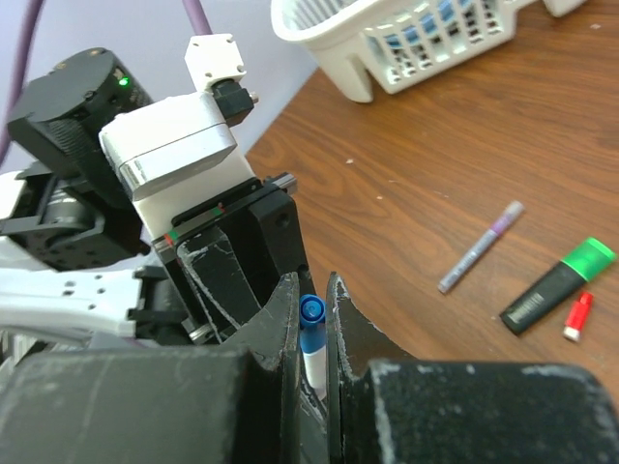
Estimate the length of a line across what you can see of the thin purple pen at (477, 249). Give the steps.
Actual size ≈ 12.0 cm
Edges: (440, 291), (520, 203)
Apparent size = √((520 − 440)² + (291 − 203)²) = 119 px
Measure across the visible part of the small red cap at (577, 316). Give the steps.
Actual size ≈ 4.3 cm
Edges: (569, 339), (586, 292)
Apparent size = √((586 − 569)² + (339 − 292)²) = 50 px
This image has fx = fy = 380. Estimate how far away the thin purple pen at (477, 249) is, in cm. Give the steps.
Depth = focal length × actual size / apparent size = 380 × 12.0 / 119 = 38.3 cm
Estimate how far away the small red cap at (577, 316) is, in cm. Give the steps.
Depth = focal length × actual size / apparent size = 380 × 4.3 / 50 = 32.7 cm
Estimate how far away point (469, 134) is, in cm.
45.7
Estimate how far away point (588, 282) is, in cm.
32.9
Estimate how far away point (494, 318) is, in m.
0.36
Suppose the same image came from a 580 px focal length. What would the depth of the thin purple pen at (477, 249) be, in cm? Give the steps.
Depth = focal length × actual size / apparent size = 580 × 12.0 / 119 = 58.5 cm
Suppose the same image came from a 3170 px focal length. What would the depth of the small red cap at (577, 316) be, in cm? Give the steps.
Depth = focal length × actual size / apparent size = 3170 × 4.3 / 50 = 272.6 cm
